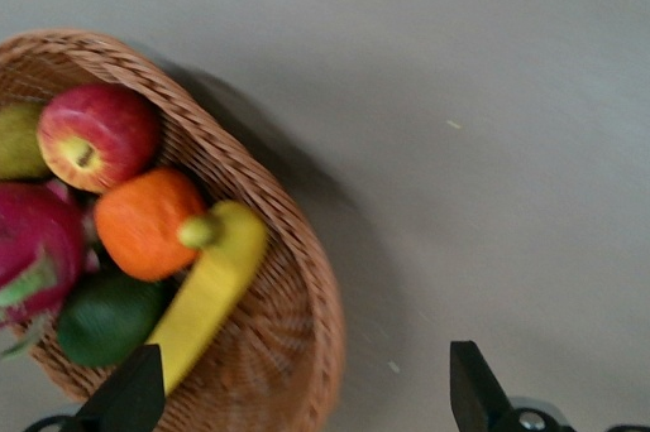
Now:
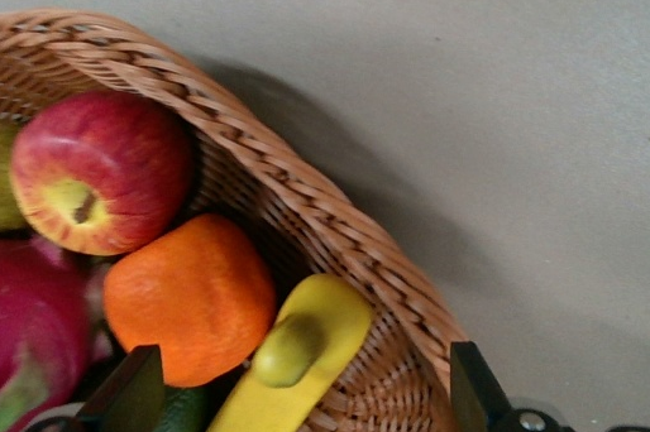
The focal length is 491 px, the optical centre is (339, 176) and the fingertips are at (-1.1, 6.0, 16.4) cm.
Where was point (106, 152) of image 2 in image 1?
[101, 121]
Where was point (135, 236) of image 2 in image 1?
[118, 177]
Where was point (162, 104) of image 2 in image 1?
[138, 92]
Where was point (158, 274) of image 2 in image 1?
[131, 200]
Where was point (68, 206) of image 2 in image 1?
[75, 156]
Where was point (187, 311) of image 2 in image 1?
[148, 224]
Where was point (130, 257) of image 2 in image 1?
[113, 189]
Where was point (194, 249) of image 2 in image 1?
[155, 186]
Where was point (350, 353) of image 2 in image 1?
[253, 254]
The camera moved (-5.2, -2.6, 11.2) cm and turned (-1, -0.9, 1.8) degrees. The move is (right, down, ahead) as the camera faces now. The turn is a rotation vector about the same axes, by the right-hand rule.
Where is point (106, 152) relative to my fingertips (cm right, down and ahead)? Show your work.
In image 1: (101, 121)
Lens distortion: small
Corrected for the turn = (101, 121) rotated by (1, 0.9, -1.8) degrees = (108, 120)
Parallax in y = 120 - 152 = -32 px
Pixels from centre = 120 - 176 = -56 px
Depth = (focal length * move down - pixels from centre * move ahead) / parallax = (491 * (-2.6) - (-56) * 11.2) / (-32) = (-1276.6 - (-627.2)) / (-32) = -649.4 / (-32) = 20.3 cm
Right of the camera = (x - centre x) * depth / focal length = (106 - 339) * 20.3 / 491 = -9.6 cm
Down from the camera = (y - centre y) * depth / focal length = (152 - 176) * 20.3 / 491 = -1.0 cm
Offset = (right, down, depth) - fingertips = (-9.6, -1.0, 20.3) - (-1.1, 6.0, 16.4) = (-8.5, -7.0, 3.9) cm
If I closed now, would that point be between the fingertips? no
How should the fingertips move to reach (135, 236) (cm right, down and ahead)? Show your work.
In image 1: (118, 177)
Lens distortion: small
Corrected for the turn = (118, 177) rotated by (1, 0.9, -1.8) degrees = (127, 175)
Parallax in y = 175 - 236 = -61 px
Pixels from centre = 175 - 176 = -1 px
Depth = (focal length * move down - pixels from centre * move ahead) / parallax = (491 * (-2.6) - (-1) * 11.2) / (-61) = (-1276.6 - (-11.2)) / (-61) = -1265.4 / (-61) = 20.7 cm
Right of the camera = (x - centre x) * depth / focal length = (135 - 339) * 20.7 / 491 = -8.6 cm
Down from the camera = (y - centre y) * depth / focal length = (236 - 176) * 20.7 / 491 = 2.5 cm
Offset = (right, down, depth) - fingertips = (-8.6, 2.5, 20.7) - (-1.1, 6.0, 16.4) = (-7.5, -3.5, 4.3) cm
If I closed now, would that point be between the fingertips? no
